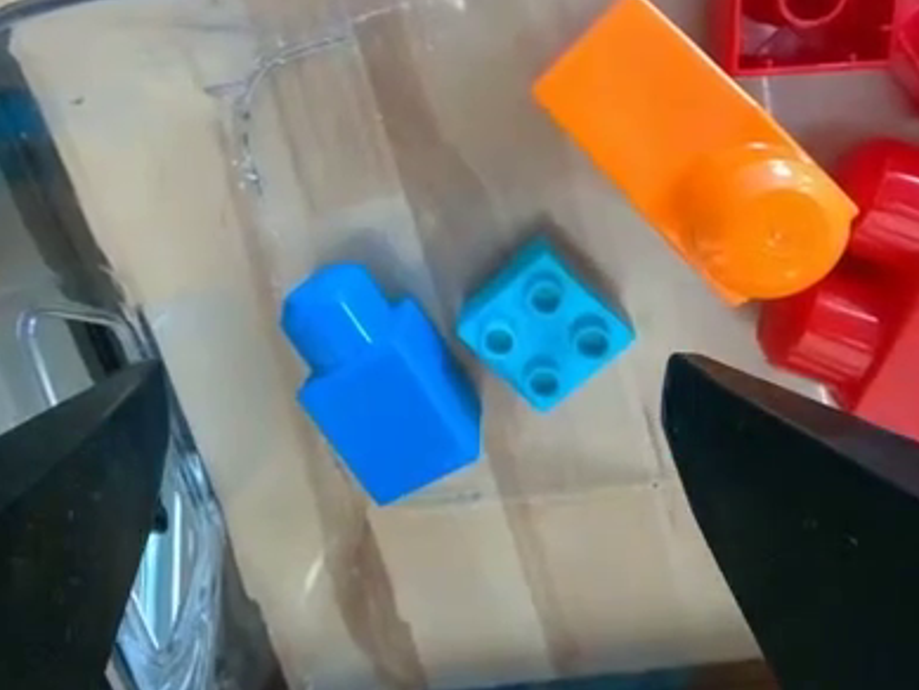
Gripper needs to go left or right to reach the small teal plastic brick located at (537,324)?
right
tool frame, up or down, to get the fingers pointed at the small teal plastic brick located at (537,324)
down
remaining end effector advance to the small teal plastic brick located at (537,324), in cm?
8.0 cm
